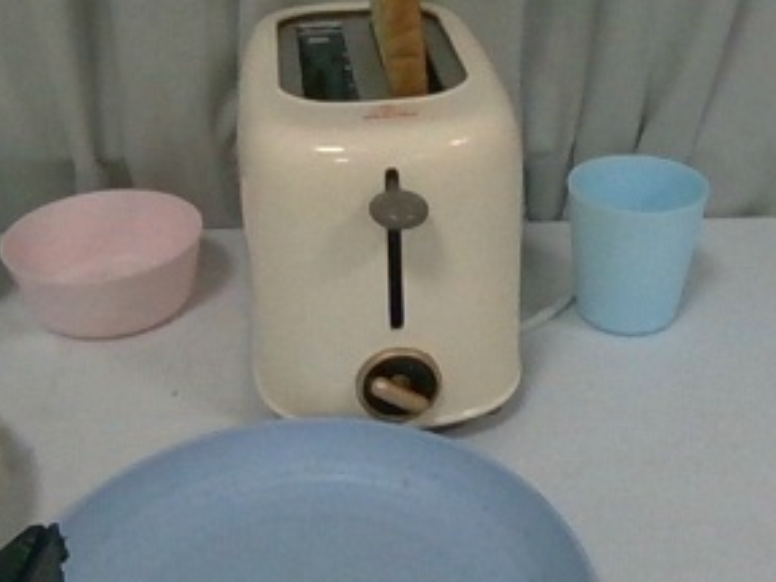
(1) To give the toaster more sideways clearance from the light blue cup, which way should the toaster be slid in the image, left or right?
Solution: left
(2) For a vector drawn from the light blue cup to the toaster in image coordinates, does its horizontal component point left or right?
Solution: left
